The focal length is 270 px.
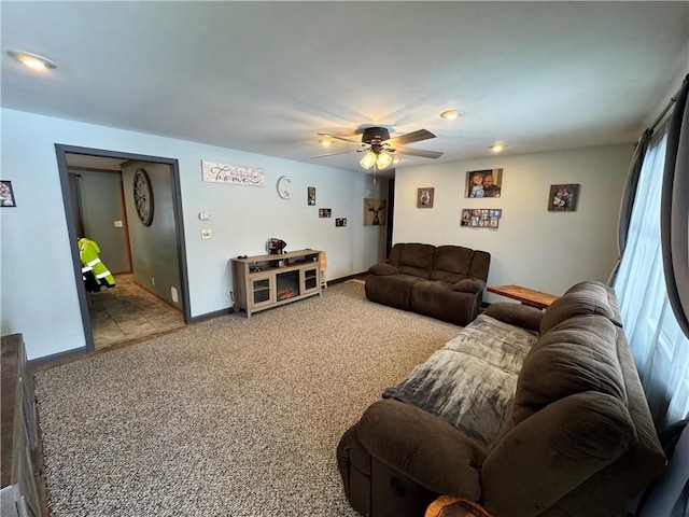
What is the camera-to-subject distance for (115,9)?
112 centimetres

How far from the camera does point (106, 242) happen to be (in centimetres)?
571

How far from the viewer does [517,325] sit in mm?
2578

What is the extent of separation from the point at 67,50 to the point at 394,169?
4.70 meters

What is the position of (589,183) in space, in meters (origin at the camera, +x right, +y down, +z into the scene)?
(3.08, -0.94, 3.41)

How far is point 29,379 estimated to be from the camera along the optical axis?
6.66 feet

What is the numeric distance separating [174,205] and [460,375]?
3534 millimetres

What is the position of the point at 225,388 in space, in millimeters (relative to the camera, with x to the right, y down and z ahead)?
(-1011, 1103, 2307)

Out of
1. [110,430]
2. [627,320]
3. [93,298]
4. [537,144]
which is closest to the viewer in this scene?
[110,430]

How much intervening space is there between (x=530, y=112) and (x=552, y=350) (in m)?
2.02

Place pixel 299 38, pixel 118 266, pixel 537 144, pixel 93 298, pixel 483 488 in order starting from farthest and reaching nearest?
1. pixel 118 266
2. pixel 93 298
3. pixel 537 144
4. pixel 299 38
5. pixel 483 488

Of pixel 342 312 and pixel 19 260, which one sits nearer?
pixel 19 260

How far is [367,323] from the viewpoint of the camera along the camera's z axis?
3641 millimetres

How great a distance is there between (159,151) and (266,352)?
2.60 meters

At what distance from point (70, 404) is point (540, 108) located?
432 centimetres

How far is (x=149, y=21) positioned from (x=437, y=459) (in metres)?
2.19

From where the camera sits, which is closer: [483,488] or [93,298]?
[483,488]

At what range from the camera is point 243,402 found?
2145 mm

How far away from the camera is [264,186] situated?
164 inches

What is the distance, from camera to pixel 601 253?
343 centimetres

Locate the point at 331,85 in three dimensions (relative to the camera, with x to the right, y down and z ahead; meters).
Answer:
(-0.09, -1.14, 1.79)

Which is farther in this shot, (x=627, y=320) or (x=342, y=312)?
(x=342, y=312)

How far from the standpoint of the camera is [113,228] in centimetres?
575
